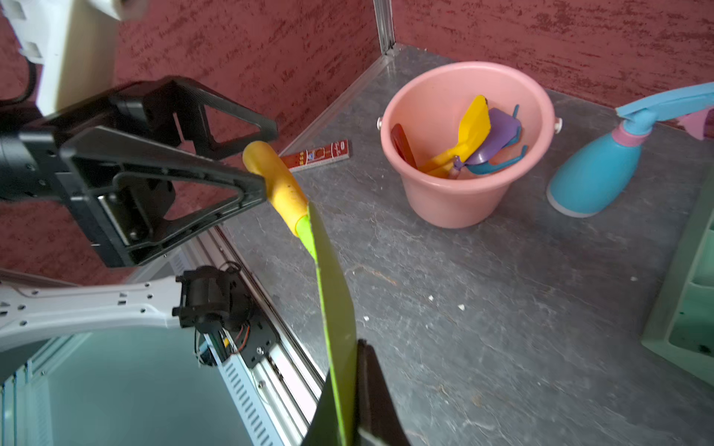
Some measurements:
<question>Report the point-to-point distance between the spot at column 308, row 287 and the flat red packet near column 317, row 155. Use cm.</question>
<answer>29.9 cm</answer>
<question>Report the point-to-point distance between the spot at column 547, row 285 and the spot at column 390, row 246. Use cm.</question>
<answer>25.3 cm</answer>
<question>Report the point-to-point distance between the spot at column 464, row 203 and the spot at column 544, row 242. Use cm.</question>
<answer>18.7 cm</answer>
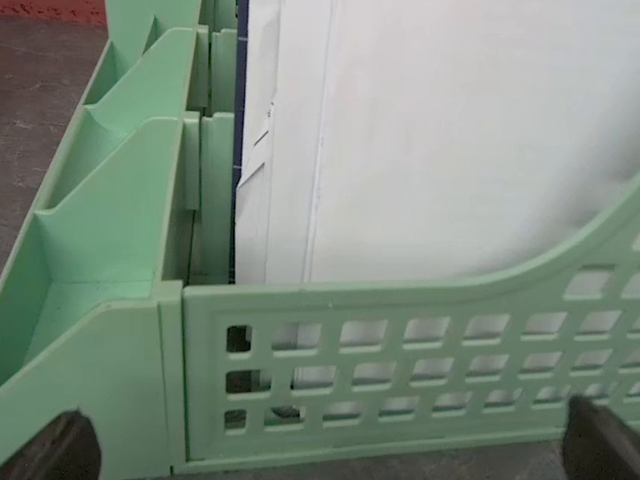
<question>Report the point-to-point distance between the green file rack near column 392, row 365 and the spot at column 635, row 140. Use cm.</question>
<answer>10.8 cm</answer>
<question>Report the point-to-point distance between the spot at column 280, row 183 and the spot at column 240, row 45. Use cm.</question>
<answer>4.7 cm</answer>
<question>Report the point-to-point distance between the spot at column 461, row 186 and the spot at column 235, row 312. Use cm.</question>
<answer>8.3 cm</answer>
